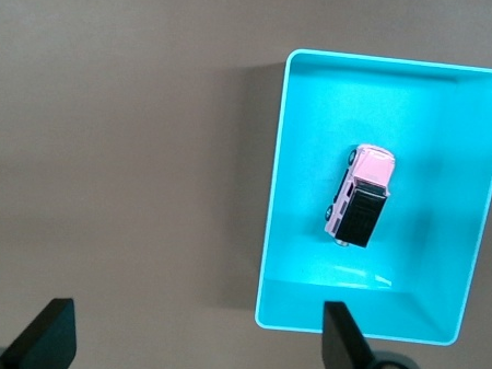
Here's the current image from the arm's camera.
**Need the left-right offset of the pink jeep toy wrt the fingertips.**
17.4 centimeters to the right

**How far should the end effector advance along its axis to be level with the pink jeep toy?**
34.4 centimeters

